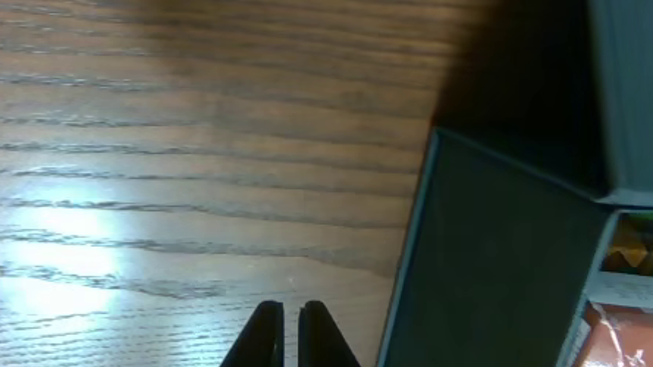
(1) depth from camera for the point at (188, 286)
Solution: 18.2 cm
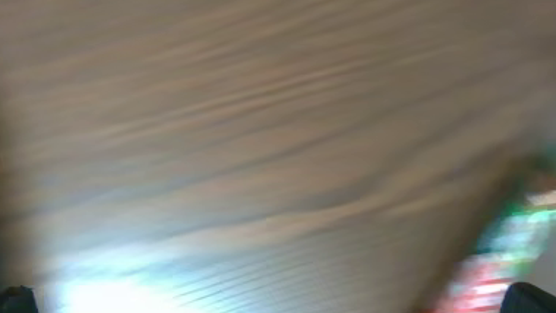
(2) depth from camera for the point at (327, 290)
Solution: 27.7 cm
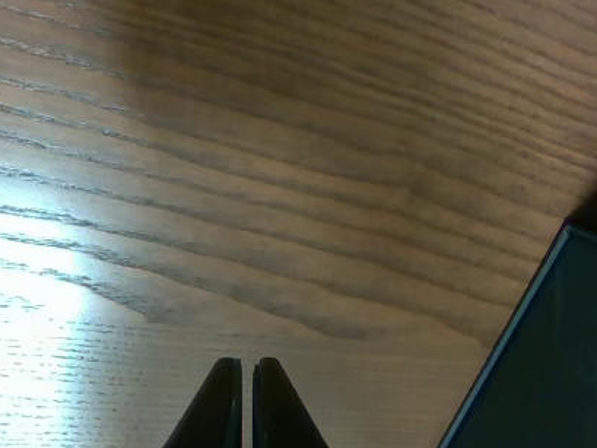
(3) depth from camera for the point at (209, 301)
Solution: 18.3 cm
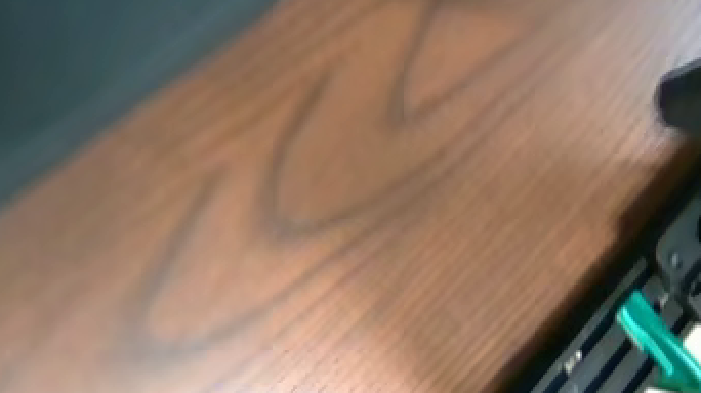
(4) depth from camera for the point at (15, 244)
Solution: 30.1 cm
